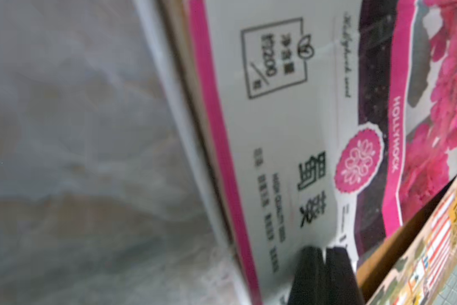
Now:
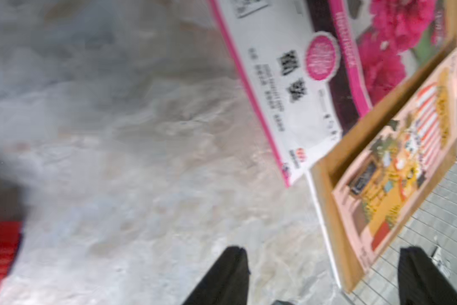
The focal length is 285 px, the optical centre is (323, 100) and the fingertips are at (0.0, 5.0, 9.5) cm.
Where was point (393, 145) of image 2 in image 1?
[396, 288]
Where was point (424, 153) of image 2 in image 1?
[431, 273]
